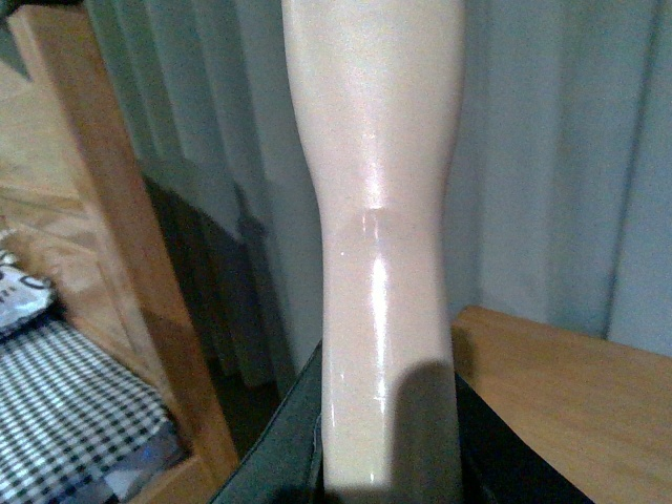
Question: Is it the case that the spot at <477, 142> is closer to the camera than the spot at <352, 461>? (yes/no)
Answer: no

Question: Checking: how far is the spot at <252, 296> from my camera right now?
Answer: 0.979 metres

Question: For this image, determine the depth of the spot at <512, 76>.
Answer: 0.567 metres

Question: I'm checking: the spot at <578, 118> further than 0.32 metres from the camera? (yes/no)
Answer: yes

